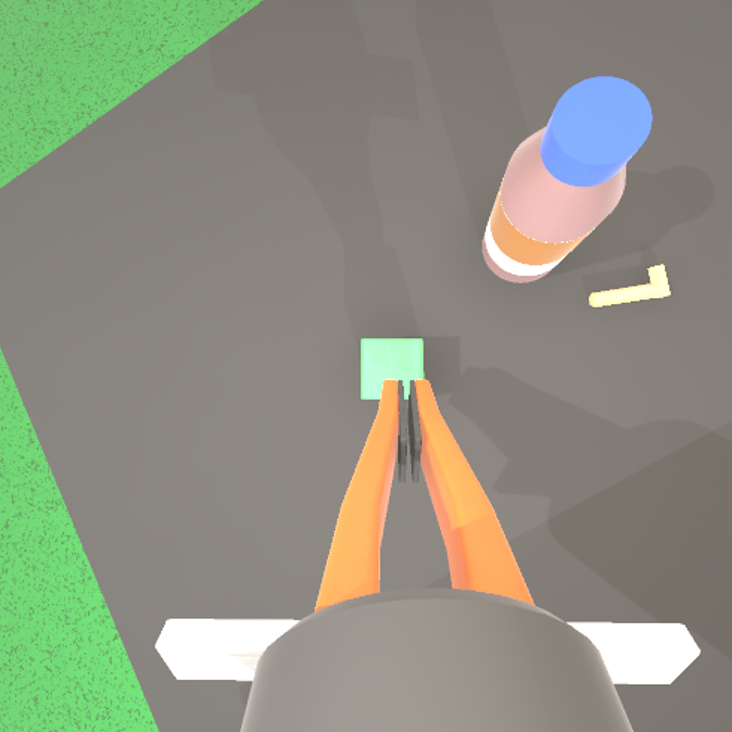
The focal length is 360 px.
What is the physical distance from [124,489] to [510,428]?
0.852 ft

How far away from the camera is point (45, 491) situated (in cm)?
136.0

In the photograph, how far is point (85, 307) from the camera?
27.0 cm

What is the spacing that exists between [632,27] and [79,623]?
191.8cm

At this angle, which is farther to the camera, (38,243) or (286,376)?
(38,243)

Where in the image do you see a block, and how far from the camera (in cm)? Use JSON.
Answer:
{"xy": [389, 364], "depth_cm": 19.2}

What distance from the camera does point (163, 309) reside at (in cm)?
25.8

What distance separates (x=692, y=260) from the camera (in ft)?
0.636

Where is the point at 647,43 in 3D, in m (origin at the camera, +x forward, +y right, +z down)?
(0.202, 0.174, -0.200)

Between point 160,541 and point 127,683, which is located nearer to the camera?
point 160,541

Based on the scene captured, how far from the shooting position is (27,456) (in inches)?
54.38

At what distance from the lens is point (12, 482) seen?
1388mm

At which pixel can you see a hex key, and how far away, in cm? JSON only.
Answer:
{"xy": [635, 292], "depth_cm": 19.3}

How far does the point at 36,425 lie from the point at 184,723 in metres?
0.223

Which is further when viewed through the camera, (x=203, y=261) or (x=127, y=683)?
(x=127, y=683)

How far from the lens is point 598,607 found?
0.649ft

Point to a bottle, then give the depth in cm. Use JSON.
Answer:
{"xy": [565, 178], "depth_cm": 11.8}

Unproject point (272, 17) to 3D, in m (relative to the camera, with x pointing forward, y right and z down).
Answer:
(0.252, -0.067, -0.254)

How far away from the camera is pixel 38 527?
1359 millimetres

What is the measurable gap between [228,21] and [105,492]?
1756 millimetres
